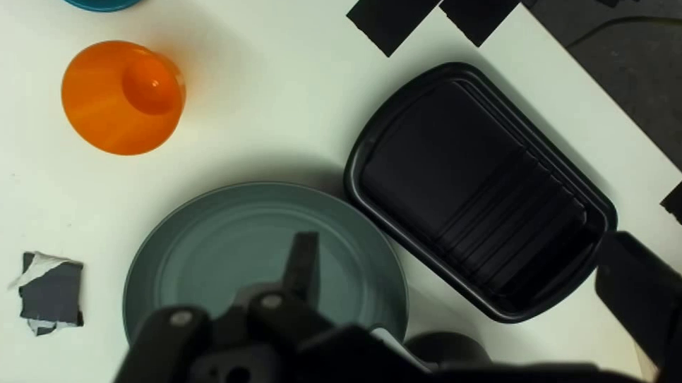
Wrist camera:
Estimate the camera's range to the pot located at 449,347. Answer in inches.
It's roughly 19.7 in from the lens.

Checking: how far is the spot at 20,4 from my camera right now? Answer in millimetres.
That's 409 mm.

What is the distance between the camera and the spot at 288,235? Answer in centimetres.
Its depth is about 47.5 cm.

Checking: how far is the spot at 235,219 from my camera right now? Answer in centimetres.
Maybe 46.2 cm.

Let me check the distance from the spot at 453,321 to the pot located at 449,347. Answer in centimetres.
Estimated: 3.0 cm.

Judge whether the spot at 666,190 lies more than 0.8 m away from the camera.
No.

